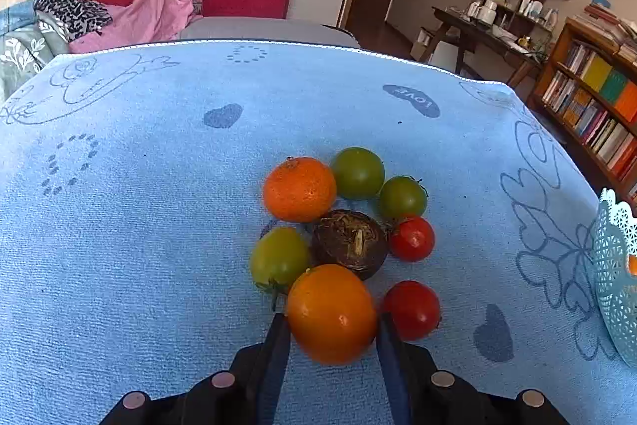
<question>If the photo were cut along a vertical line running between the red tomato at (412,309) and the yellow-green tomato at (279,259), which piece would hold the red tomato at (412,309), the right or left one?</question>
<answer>right</answer>
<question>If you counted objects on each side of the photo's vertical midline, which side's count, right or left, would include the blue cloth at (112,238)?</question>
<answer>left</answer>
